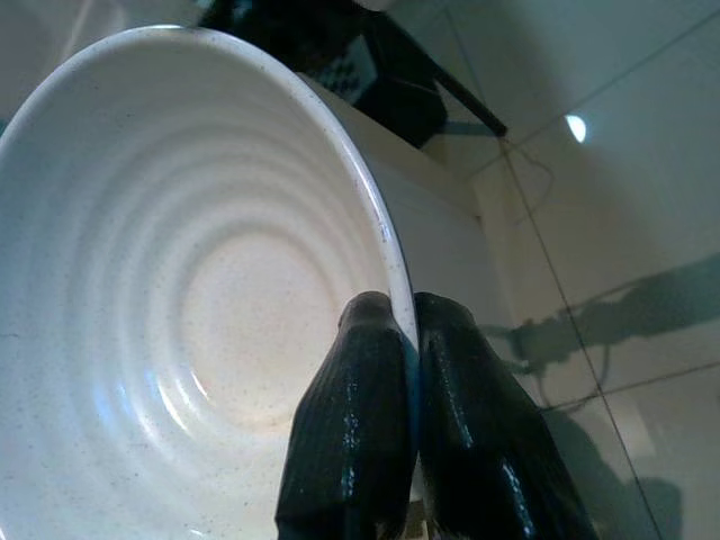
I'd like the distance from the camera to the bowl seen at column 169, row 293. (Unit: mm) 161 millimeters
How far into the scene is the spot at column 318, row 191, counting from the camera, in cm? 12.0 centimeters
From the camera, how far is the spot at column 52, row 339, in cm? 16.1 centimeters
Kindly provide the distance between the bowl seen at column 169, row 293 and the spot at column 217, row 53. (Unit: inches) 3.6 inches
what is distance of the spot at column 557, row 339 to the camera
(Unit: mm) 896 millimeters
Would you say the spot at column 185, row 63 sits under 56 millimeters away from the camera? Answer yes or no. no
